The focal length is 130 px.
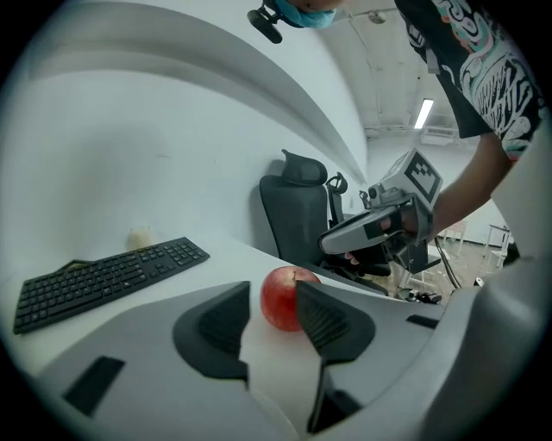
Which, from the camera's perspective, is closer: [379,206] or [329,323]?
[329,323]

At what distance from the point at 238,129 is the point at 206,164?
213 mm

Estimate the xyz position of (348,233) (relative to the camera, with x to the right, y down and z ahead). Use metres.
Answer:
(0.082, 0.017, 0.139)

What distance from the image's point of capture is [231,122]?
1.451 ft

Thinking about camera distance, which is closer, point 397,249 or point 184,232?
point 397,249

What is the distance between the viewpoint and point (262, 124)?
0.558 meters

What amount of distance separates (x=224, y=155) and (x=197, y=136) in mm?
120

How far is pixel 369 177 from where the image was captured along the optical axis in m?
3.408

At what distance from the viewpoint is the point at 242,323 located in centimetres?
8.8

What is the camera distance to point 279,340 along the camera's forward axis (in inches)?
5.49

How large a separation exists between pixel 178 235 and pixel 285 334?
1.348ft

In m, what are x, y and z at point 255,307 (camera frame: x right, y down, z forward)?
(-0.035, 0.147, 0.193)

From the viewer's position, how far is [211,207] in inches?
17.51

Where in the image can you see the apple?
(280, 303)

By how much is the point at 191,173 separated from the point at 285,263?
40.7cm

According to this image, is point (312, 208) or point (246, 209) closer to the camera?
point (246, 209)

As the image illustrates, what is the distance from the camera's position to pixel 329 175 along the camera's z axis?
4.144 ft

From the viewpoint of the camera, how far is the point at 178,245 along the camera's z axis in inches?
11.80
